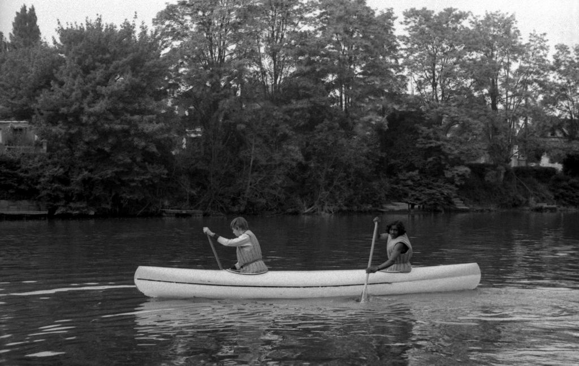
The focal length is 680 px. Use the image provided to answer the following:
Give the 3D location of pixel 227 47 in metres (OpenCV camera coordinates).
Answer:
(-4.22, -9.24, 46.38)

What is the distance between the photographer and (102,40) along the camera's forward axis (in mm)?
39062

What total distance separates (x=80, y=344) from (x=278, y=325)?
9.88 ft

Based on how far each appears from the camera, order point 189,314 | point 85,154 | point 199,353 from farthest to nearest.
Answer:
1. point 85,154
2. point 189,314
3. point 199,353

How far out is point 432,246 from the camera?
23.9 m

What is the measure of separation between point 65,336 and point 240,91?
37.2m

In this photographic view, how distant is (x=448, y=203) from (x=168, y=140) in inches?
903

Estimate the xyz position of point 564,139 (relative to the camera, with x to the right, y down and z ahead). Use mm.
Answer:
(22871, -3620, 56625)

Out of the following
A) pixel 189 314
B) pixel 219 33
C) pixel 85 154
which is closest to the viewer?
pixel 189 314

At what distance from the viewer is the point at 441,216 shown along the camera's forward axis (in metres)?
45.8

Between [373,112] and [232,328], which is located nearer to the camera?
[232,328]

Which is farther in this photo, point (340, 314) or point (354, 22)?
point (354, 22)

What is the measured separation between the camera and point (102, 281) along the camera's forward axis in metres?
15.2

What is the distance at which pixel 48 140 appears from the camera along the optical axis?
1500 inches

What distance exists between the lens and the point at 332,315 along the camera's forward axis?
37.9ft

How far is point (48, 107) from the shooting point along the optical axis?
123 feet

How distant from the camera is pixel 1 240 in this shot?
25016 millimetres

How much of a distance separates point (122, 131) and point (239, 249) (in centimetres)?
2701

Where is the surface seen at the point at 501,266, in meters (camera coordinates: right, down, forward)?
(5.78, 2.27, 18.59)

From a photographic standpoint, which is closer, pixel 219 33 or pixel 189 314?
pixel 189 314

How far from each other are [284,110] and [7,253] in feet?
93.7

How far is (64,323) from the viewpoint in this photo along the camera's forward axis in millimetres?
10781

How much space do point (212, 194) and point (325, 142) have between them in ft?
29.2
